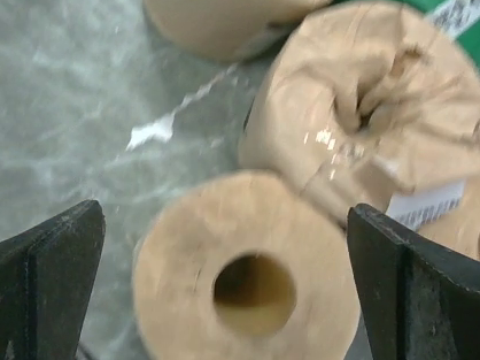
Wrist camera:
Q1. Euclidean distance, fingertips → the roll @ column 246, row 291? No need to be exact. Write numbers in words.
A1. One hundred fifteen millimetres

